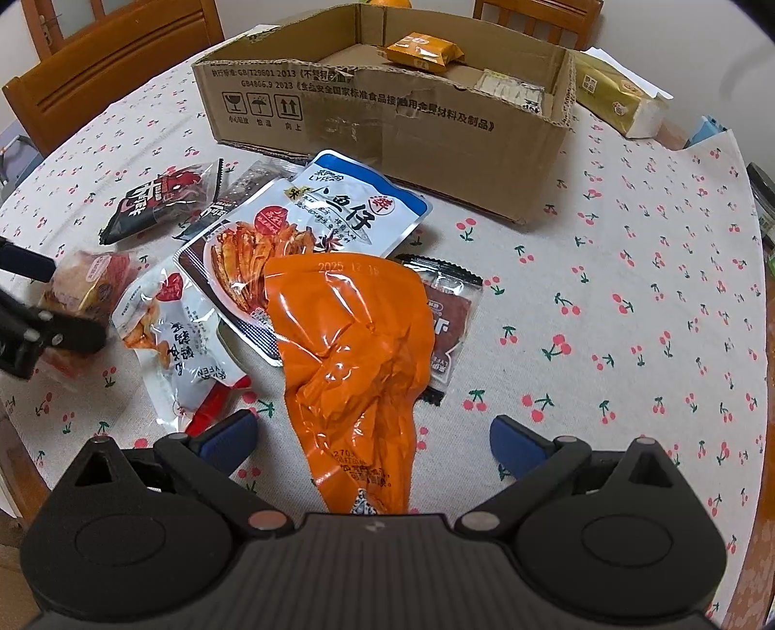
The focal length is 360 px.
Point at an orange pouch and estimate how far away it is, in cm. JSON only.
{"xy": [351, 318], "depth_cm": 14.4}
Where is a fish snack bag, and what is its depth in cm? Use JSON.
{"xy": [337, 204], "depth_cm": 16.8}
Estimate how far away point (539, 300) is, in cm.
18.0
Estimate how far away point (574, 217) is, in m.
0.213
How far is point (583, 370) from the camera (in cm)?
16.2
